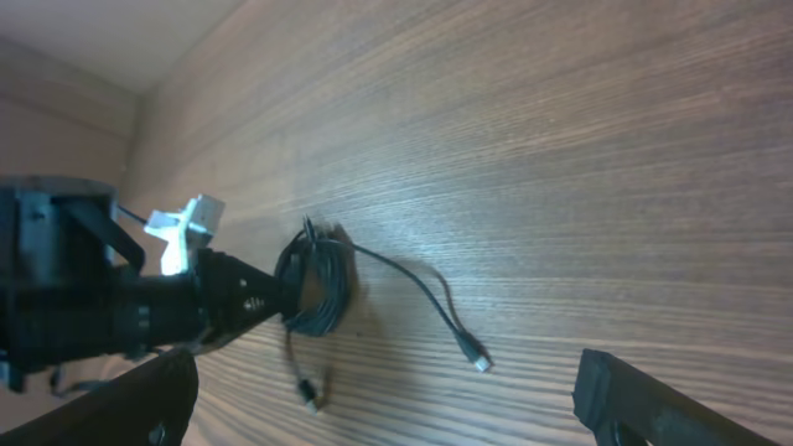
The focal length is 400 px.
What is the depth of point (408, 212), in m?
0.328
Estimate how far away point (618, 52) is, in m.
0.247
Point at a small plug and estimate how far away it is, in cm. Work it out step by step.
Pixel: (472, 348)
Opposite edges: (457, 332), (489, 367)
Apparent span = √((489 - 457)² + (367 - 332)²) = 47 px
Real span ≈ 3.0 cm
Depth = focal length × real span / apparent span = 400 × 3.0 / 47 = 25.5 cm
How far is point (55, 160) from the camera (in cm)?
80.1
